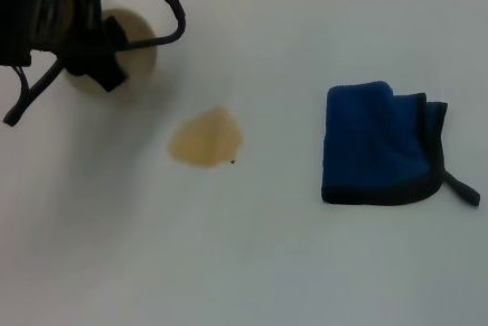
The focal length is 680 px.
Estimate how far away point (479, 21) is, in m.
0.688
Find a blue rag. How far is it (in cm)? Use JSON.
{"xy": [382, 146], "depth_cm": 58.9}
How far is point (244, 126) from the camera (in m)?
0.621
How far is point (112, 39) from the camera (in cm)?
58.8
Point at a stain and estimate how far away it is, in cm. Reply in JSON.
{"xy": [207, 141], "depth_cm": 61.2}
